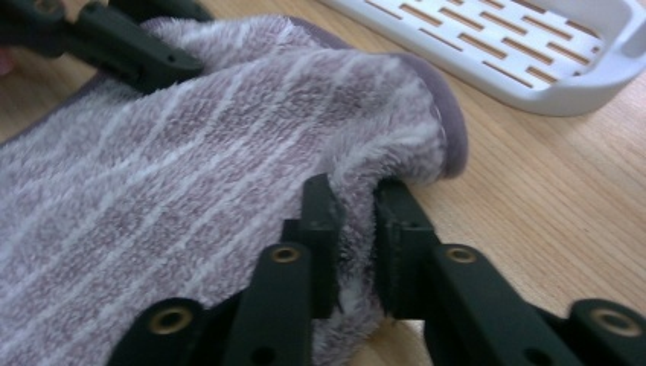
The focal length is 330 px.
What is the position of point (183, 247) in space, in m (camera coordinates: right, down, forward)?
(-0.040, 0.019, 0.094)

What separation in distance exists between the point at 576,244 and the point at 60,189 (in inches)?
6.59

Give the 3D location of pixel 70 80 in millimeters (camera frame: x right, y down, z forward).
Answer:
(-122, -50, 159)

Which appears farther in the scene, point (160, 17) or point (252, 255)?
point (160, 17)

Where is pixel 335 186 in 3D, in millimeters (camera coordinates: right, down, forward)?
(4, 1, 91)

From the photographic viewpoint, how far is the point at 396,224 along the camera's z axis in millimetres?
72

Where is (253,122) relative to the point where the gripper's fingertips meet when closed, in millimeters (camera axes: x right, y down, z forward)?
(-33, -27, 2)

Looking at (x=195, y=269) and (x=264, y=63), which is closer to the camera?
(x=195, y=269)

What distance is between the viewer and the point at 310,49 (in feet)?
0.388

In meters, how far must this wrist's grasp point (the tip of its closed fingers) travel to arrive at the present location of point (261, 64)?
0.058

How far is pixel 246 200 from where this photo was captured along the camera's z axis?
0.100 metres

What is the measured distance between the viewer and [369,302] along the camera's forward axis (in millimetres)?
80

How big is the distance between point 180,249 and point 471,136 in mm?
109

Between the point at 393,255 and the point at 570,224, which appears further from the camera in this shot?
the point at 570,224

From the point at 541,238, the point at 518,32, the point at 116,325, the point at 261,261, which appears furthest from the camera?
the point at 518,32

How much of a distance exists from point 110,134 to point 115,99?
0.026 metres

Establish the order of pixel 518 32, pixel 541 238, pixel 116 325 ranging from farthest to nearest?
pixel 518 32, pixel 541 238, pixel 116 325

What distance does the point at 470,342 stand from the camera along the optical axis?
0.050 metres

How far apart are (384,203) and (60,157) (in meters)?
0.112

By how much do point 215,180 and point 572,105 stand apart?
13.2cm

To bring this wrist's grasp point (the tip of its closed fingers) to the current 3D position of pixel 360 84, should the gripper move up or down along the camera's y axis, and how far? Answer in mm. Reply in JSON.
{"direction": "up", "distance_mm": 36}

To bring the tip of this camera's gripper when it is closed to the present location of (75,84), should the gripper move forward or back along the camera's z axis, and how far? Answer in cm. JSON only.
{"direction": "forward", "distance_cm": 4.5}

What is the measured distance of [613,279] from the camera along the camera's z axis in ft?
0.335

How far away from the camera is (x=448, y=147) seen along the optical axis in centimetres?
9.0

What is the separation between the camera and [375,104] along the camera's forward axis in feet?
0.324

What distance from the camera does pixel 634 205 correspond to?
111mm

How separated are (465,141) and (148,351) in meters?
0.085
